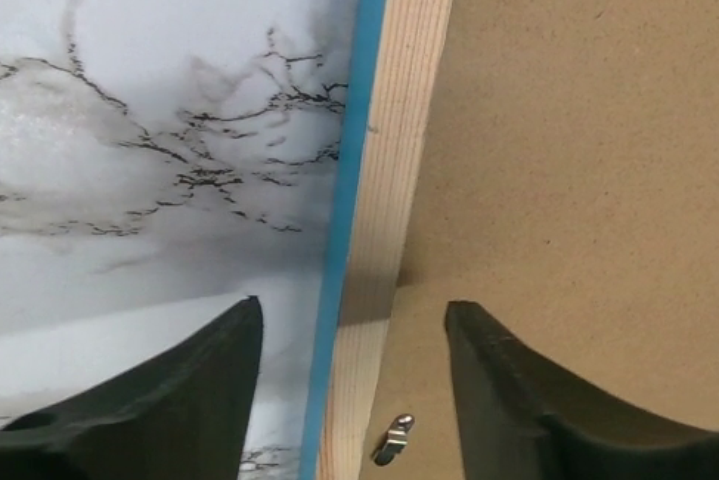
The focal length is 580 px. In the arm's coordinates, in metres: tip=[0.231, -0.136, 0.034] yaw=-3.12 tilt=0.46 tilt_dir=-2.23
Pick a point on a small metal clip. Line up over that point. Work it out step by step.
Small metal clip: pixel (396, 439)
Where the gripper would land: (360, 316)
Offset right in the image: about 0.016 m
Offset up in the image: about -0.068 m
Image right, in the arm's axes = (cos(yaw), sin(yaw)) = (cos(-3.12), sin(-3.12)) = (-1.000, -0.022)
Image up, in the arm's axes = (-sin(yaw), cos(yaw)) = (0.022, -1.000)
Move = offset right * image right + offset up * image up = 0.016 * (-1.000, -0.022) + (-0.068) * (0.022, -1.000) = (-0.017, 0.068) m
Target = tip + move = (0.231, -0.136) + (-0.017, 0.068) = (0.214, -0.068) m
Distance to move = sqrt((-0.017)^2 + 0.068^2) = 0.070 m
Lined up before the move (within 0.02 m)? 0.070 >= 0.02, so no
